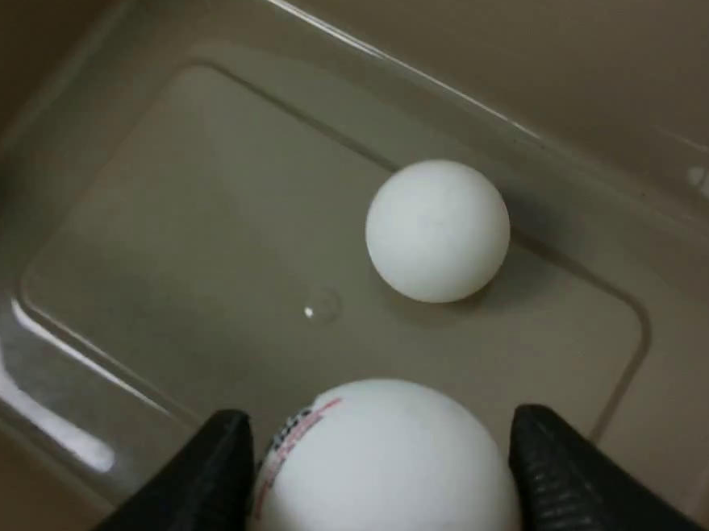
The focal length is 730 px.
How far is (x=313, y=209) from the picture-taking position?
9.10 inches

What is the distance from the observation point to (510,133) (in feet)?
0.776

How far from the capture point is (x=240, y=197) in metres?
0.234

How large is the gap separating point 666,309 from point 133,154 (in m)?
0.173

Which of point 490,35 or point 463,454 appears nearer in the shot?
point 463,454

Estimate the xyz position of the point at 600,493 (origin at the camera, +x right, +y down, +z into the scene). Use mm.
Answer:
(29, 27, 86)

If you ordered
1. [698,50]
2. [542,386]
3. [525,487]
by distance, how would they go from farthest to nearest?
1. [542,386]
2. [698,50]
3. [525,487]

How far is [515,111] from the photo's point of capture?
0.235 metres

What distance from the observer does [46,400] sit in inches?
8.57

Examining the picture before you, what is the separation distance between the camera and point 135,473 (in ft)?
0.688

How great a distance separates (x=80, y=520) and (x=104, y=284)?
0.071 metres

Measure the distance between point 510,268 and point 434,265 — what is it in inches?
1.51

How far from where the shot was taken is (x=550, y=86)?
0.725 ft

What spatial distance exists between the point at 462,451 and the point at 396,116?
16.1cm

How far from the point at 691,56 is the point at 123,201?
0.170m

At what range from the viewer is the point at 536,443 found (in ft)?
0.334

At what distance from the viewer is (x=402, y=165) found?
9.22 inches

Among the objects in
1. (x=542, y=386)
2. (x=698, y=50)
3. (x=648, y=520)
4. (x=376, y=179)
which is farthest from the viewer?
(x=376, y=179)

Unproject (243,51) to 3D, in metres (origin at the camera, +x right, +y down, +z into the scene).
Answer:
(-0.038, -0.073, 0.251)

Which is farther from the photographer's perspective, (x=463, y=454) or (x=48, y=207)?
(x=48, y=207)

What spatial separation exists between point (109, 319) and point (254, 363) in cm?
4.8

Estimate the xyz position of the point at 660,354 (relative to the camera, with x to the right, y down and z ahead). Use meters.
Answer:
(0.088, 0.026, 0.211)

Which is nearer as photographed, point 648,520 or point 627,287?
point 648,520
